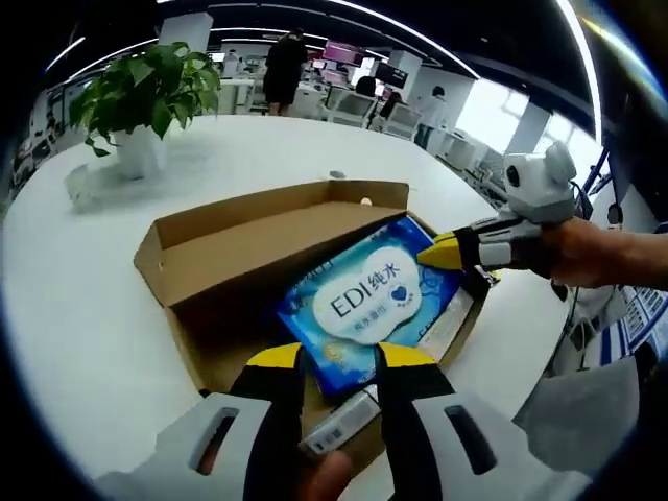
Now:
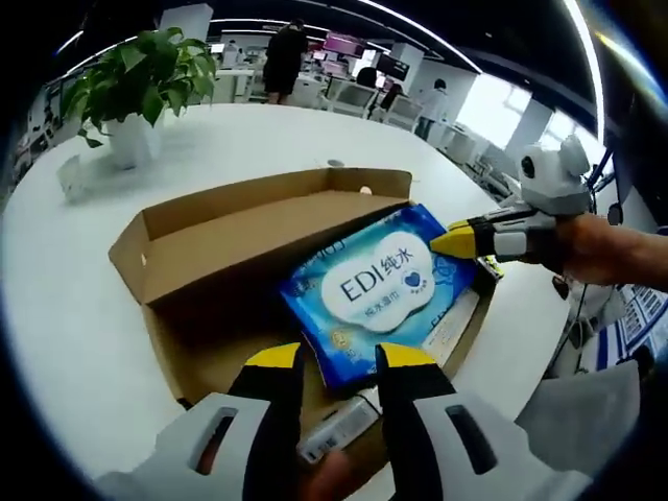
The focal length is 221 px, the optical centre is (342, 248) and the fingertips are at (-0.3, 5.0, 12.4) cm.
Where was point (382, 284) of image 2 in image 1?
[370, 299]
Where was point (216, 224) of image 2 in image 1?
[226, 235]
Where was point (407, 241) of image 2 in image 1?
[394, 256]
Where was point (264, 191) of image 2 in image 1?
[269, 203]
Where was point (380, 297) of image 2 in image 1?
[368, 312]
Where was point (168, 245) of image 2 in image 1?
[181, 254]
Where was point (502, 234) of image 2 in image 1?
[486, 245]
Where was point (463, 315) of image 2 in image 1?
[454, 322]
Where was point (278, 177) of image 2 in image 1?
[282, 190]
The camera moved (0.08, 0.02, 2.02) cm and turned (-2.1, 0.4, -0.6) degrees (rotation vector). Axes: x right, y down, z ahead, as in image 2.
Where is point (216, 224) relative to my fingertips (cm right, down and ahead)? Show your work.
Same point in image 1: (226, 235)
Lens distortion: too large to triangulate
Depth by eye ≈ 22.0 cm
Right of the camera ≈ -14.2 cm
Down from the camera ≈ -2.7 cm
Offset = (right, down, depth) - fingertips = (-14.2, -2.7, 22.0) - (-0.3, 5.0, 12.4) = (-13.9, -7.7, 9.6) cm
Between the fingers? no
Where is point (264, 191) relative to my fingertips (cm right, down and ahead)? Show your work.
Same point in image 1: (269, 203)
Lens distortion: small
Corrected for the turn = (269, 203) rotated by (2.1, -0.4, 0.6) degrees = (267, 194)
Shift in x = 267 - 264 = 3 px, too small to triangulate
Depth by eye ≈ 28.7 cm
Right of the camera ≈ -10.8 cm
Down from the camera ≈ -7.9 cm
Offset = (right, down, depth) - fingertips = (-10.8, -7.9, 28.7) - (-0.3, 5.0, 12.4) = (-10.5, -12.9, 16.3) cm
Between the fingers? no
